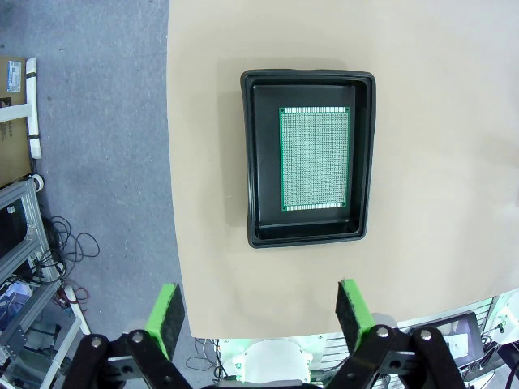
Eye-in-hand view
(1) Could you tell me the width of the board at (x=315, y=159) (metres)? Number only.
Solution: 0.080
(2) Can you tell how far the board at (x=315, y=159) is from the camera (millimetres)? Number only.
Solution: 325
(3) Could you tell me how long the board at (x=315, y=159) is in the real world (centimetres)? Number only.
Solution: 11.9
